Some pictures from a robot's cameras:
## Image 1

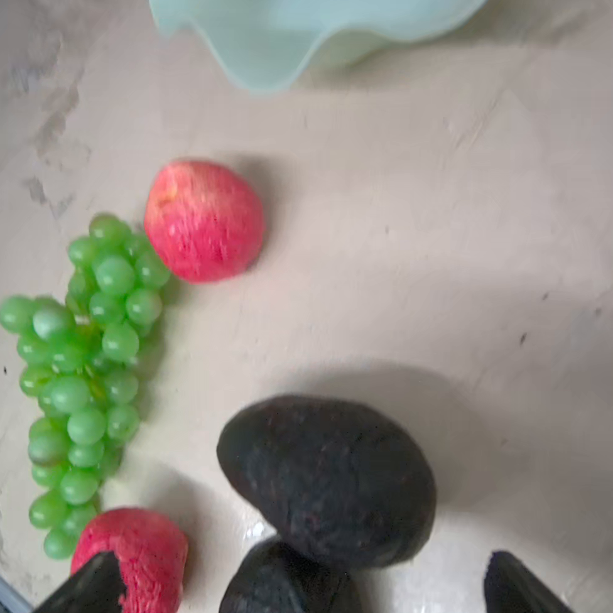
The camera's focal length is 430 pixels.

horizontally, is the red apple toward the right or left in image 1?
left

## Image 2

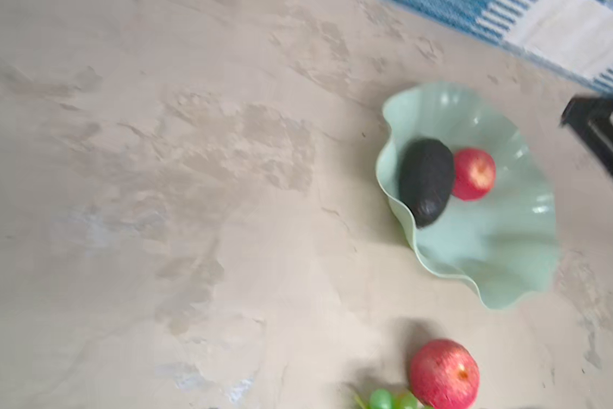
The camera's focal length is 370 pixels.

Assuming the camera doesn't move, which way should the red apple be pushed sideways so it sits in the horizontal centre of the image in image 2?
left

